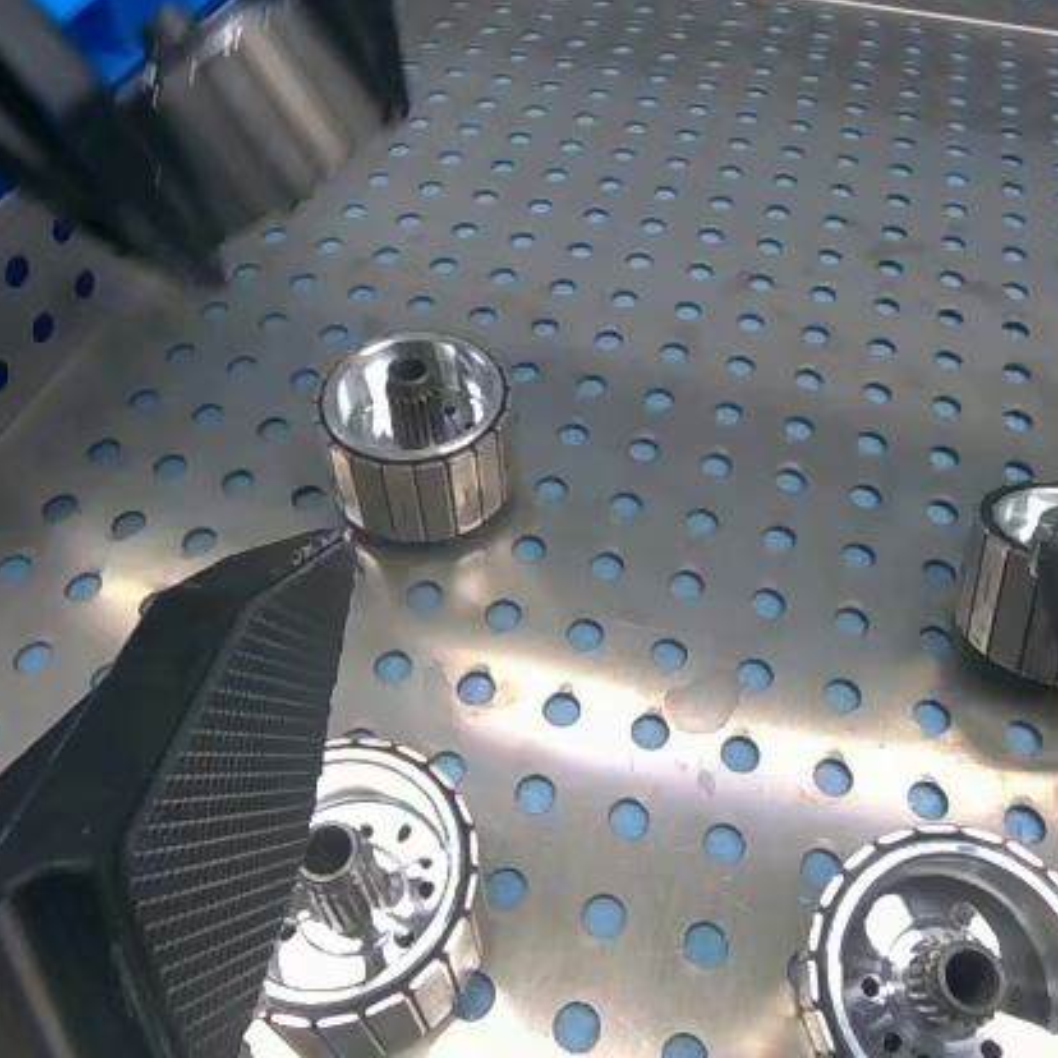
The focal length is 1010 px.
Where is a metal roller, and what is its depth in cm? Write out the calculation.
Location: (415, 407)
Edge pixels: (415, 333), (415, 543)
Span in the image = 543 − 333 = 210 px
True span ≈ 4.1 cm
Distance from the camera = focal length × true span ÷ span in the image = 1010 × 4.1 ÷ 210 = 19.7 cm
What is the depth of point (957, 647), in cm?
18.8
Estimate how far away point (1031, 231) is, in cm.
27.9
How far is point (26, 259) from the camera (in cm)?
21.1
